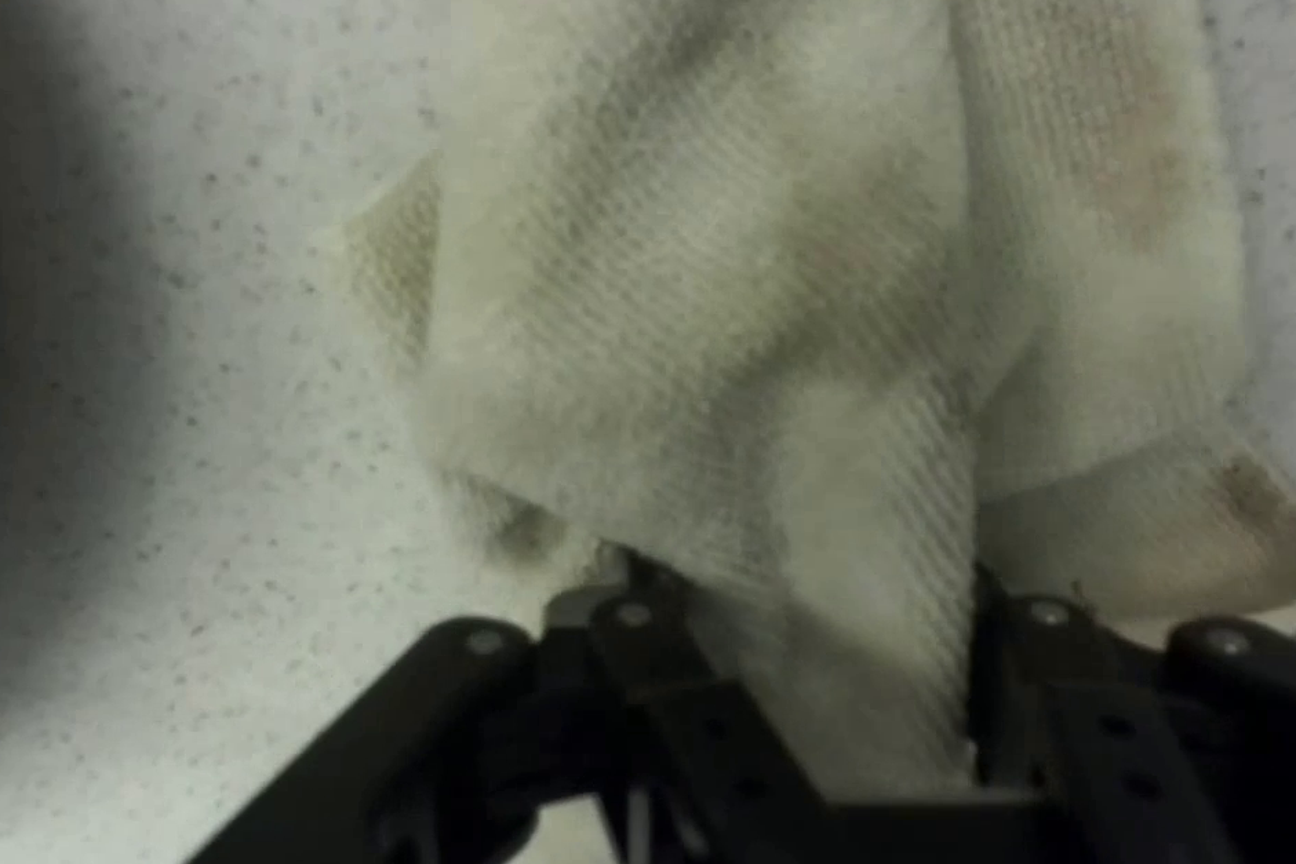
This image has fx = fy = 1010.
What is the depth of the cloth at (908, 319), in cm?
14.6
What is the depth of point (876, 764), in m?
0.144
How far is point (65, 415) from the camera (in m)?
0.167
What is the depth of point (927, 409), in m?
0.136
